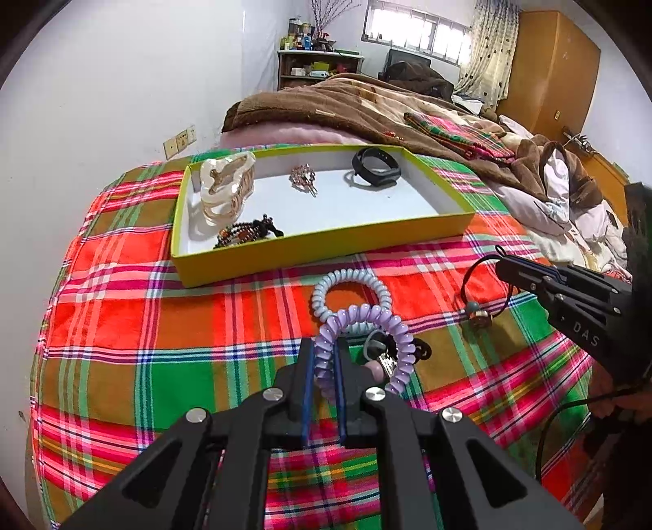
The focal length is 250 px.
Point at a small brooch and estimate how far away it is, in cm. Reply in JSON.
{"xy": [304, 177], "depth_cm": 26.5}
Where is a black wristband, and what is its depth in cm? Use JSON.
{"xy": [377, 165], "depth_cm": 30.8}
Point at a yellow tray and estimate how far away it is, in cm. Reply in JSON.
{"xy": [326, 248], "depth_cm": 18.5}
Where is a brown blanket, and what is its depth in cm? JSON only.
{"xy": [346, 110], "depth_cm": 49.0}
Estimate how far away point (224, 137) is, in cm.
45.4
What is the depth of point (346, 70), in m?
1.663
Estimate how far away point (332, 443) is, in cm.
11.6
